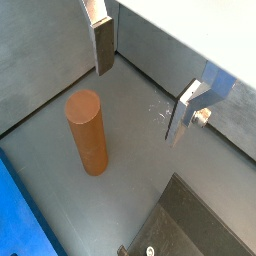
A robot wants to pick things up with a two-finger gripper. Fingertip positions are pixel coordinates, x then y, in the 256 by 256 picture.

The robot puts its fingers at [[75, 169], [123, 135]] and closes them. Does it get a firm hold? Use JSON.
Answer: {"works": false, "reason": "slips"}

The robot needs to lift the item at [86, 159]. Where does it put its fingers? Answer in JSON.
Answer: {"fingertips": [[62, 137], [110, 118]]}

